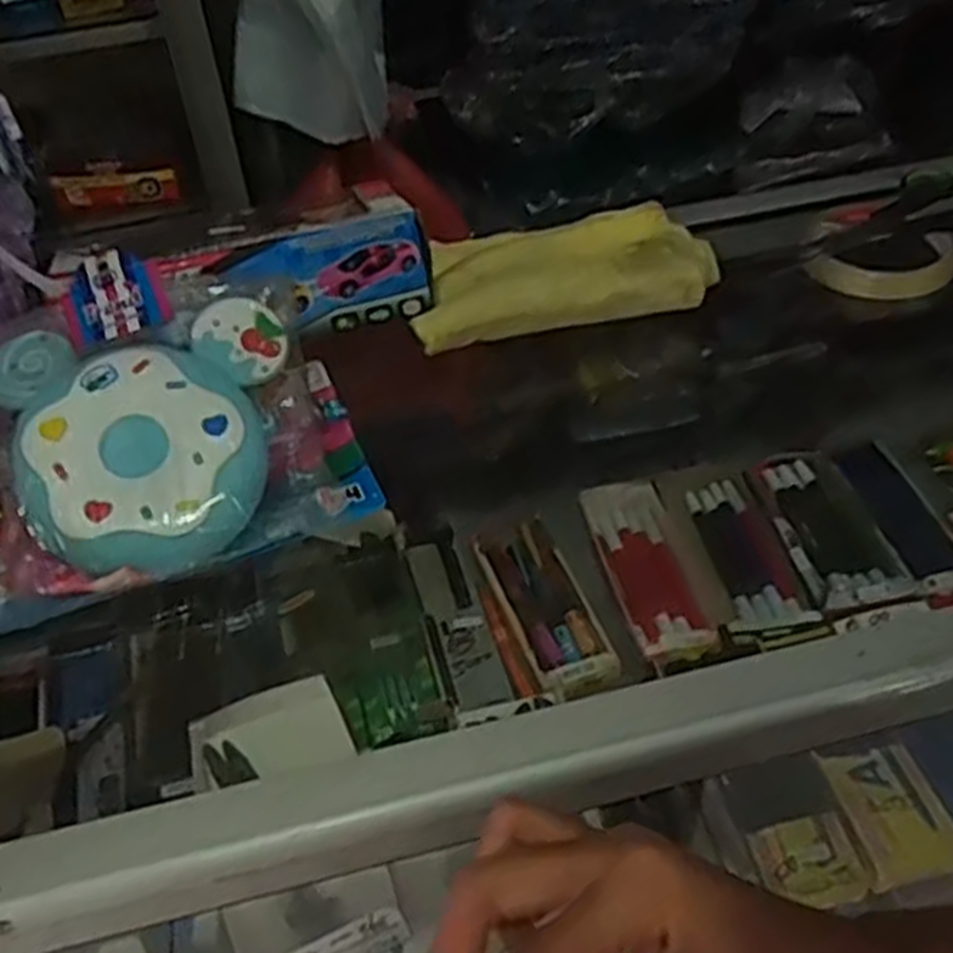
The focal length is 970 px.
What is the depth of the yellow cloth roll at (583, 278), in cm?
54.4
